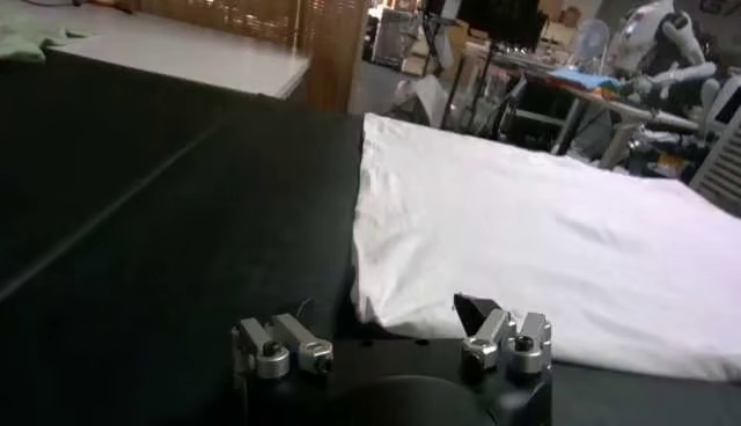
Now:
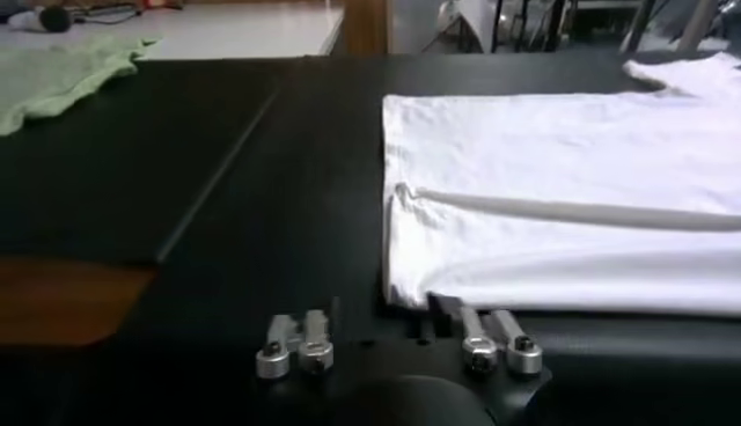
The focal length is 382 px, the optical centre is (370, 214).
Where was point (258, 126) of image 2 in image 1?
[181, 160]
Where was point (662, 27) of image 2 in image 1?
[581, 147]
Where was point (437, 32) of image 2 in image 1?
[392, 105]
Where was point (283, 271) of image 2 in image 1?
[153, 386]
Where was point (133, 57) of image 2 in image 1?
[47, 44]
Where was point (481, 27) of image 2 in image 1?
[432, 110]
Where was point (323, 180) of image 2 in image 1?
[248, 246]
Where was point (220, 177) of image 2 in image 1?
[105, 217]
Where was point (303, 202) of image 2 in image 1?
[214, 273]
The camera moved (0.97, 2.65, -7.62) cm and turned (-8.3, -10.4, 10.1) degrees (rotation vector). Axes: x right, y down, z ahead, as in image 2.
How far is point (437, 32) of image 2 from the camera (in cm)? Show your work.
Match in image 1: (392, 105)
Lens distortion: small
Without the rotation = (392, 105) rotated by (8.3, 10.4, -10.1) degrees = (440, 30)
Shift in x = 440 - 437 = 3 px, too small to triangulate
Depth ~ 367.8 cm
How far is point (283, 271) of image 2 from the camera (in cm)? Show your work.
Match in image 1: (153, 386)
Lens distortion: small
Without the rotation = (153, 386) rotated by (8.3, 10.4, -10.1) degrees = (270, 338)
Shift in y = 338 - 271 = 67 px
Pixels from centre = 338 - 214 = 124 px
Depth = (focal length * move down - pixels from centre * move ahead) / shift = (382 * 2.65 - 124 * (-7.62)) / 67 = (1012.3 - (-944.88)) / 67 = 1957.18 / 67 = 29.2 cm
